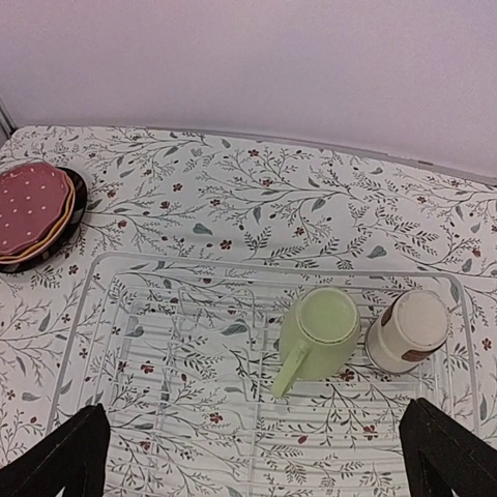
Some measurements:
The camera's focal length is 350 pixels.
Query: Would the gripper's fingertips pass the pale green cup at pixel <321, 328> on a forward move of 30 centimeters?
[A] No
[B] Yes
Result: [B]
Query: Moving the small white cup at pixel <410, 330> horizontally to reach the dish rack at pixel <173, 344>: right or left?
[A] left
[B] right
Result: [A]
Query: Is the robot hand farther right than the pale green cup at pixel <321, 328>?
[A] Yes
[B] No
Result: [B]
